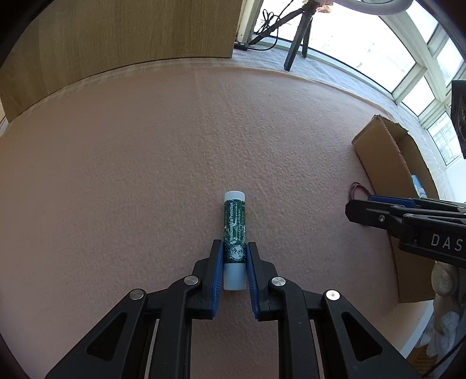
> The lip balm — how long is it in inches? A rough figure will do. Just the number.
3
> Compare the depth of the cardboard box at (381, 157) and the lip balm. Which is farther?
cardboard box
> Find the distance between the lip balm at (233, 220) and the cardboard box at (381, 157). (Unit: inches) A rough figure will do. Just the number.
8
